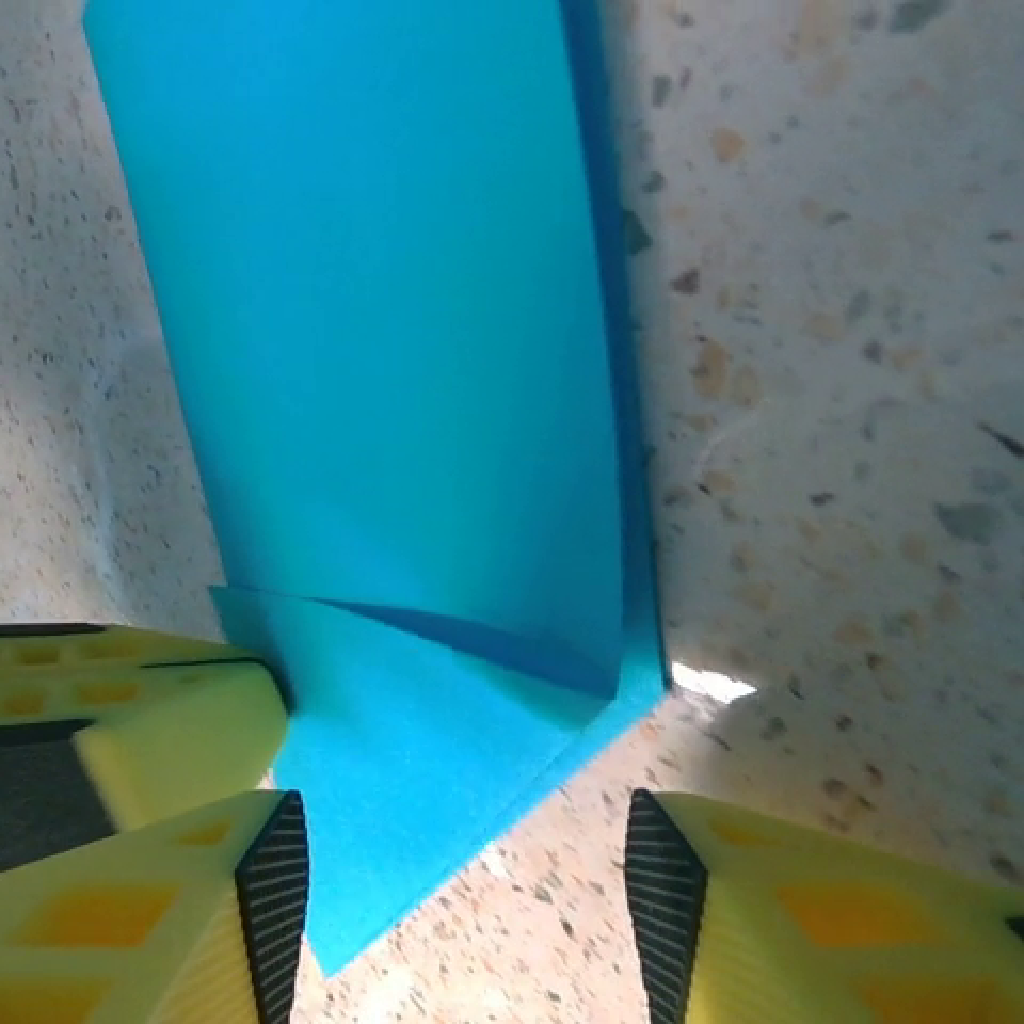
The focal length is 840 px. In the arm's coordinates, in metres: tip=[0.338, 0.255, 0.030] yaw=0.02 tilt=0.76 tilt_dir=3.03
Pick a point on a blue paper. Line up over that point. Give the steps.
Blue paper: at (370, 180)
Going straight down, the gripper lands at: (575, 748)
Offset right in the image ≈ -0.034 m
Offset up in the image ≈ 0.069 m
Image right, in the arm's axes = (cos(yaw), sin(yaw)) = (cos(0.02), sin(0.02)) = (1.000, 0.020)
Image up, in the arm's axes = (-sin(yaw), cos(yaw)) = (-0.020, 1.000)
Move = offset right * image right + offset up * image up = -0.034 * (1.000, 0.020) + 0.069 * (-0.020, 1.000) = (-0.035, 0.068) m
New position = tip + move = (0.338, 0.255) + (-0.035, 0.068) = (0.303, 0.323) m
Length of the move = sqrt((-0.035)^2 + 0.068^2) = 0.076 m
Already lined up (within 0.02 m)? 0.076 >= 0.02, so no
